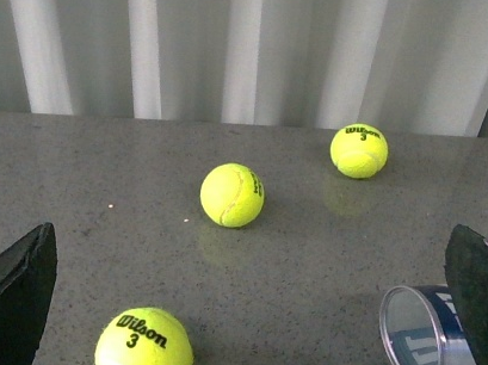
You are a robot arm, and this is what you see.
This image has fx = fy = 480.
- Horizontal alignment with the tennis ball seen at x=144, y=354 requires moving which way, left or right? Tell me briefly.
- left
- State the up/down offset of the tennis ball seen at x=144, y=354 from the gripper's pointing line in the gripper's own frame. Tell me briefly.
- Nudge it 20.6cm down.
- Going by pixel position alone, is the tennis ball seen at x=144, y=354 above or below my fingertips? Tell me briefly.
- The tennis ball seen at x=144, y=354 appears below the fingertips in the camera image.
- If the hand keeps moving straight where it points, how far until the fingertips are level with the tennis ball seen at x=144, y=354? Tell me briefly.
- 12.3cm in the pointing direction.
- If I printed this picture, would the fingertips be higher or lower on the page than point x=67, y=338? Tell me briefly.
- The fingertips are higher in the picture.
